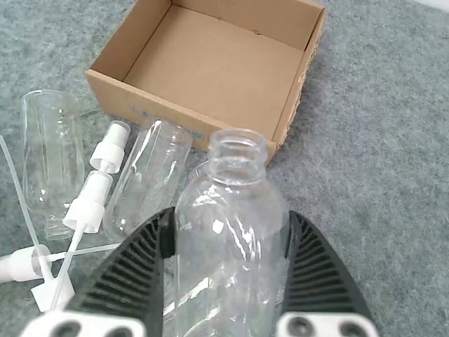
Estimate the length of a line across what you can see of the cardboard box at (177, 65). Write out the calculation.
Actual size ≈ 17.3 cm
Opposite edges: (98, 56), (303, 80)
Apparent size = √((303 − 98)² + (80 − 56)²) = 206 px
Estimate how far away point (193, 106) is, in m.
0.306
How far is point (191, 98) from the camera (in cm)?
31.0
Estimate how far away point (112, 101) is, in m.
0.274
